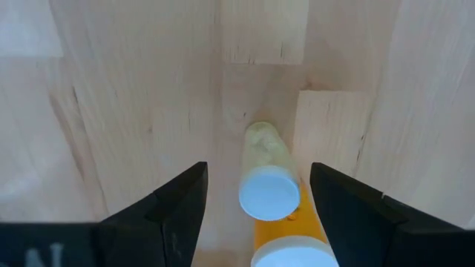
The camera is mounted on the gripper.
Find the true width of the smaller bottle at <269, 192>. 0.9 inches.
